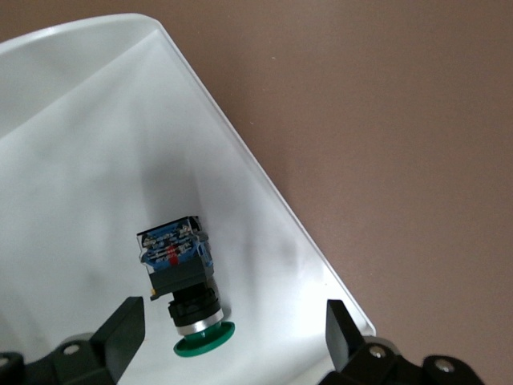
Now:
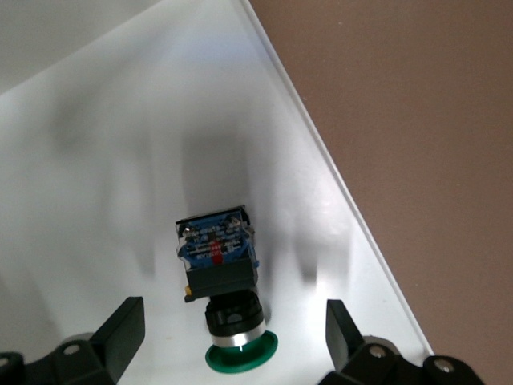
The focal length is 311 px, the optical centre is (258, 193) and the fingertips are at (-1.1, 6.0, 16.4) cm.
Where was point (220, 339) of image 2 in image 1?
[183, 328]
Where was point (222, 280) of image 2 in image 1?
[179, 277]
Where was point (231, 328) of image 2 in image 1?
[190, 317]
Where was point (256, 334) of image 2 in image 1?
[214, 320]
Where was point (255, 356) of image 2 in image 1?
[214, 338]
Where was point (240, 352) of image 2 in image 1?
[203, 337]
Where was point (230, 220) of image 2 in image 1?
[181, 228]
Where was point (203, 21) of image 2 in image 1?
[148, 72]
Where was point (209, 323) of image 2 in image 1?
[172, 316]
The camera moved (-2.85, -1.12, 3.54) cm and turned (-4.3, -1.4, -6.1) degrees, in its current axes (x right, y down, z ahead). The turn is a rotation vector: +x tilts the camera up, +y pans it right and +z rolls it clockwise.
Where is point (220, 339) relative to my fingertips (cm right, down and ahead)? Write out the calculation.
Match in image 1: (183, 328)
Lens distortion: small
Corrected for the turn = (183, 328) rotated by (4.3, 1.4, 6.1) degrees = (181, 292)
Disparity in y = 292 − 339 = -47 px
Pixels from centre = 292 − 193 = 99 px
Depth = (focal length × move down − pixels from centre × move ahead) ÷ disparity = (311 × (-1.12) − 99 × 3.54) ÷ (-47) = (-348.32 − 350.46) ÷ (-47) = -698.78 ÷ (-47) = 14.9 cm
Right of the camera = (x − centre x) × depth ÷ focal length = (220 − 258) × 14.9 ÷ 311 = -1.8 cm
Down from the camera = (y − centre y) × depth ÷ focal length = (339 − 193) × 14.9 ÷ 311 = 7.0 cm
From the fingertips = (right, down, depth) − fingertips = (-1.8, 7.0, 14.9) − (-1.1, 6.0, 16.4) = (-0.7, 1.0, -1.5) cm
Between the fingers? yes
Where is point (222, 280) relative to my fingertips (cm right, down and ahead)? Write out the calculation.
Match in image 1: (179, 277)
Lens distortion: small
Corrected for the turn = (179, 277) rotated by (4.3, 1.4, 6.1) degrees = (181, 244)
Disparity in x = 181 − 222 = -41 px
Pixels from centre = 181 − 258 = -77 px
Depth = (focal length × move right − pixels from centre × move ahead) ÷ disparity = (311 × (-2.85) − (-77) × 3.54) ÷ (-41) = (-886.35 − (-272.58)) ÷ (-41) = -613.77 ÷ (-41) = 15.0 cm
Right of the camera = (x − centre x) × depth ÷ focal length = (222 − 258) × 15.0 ÷ 311 = -1.7 cm
Down from the camera = (y − centre y) × depth ÷ focal length = (280 − 193) × 15.0 ÷ 311 = 4.2 cm
From the fingertips = (right, down, depth) − fingertips = (-1.7, 4.2, 15.0) − (-1.1, 6.0, 16.4) = (-0.6, -1.8, -1.4) cm
Between the fingers? no
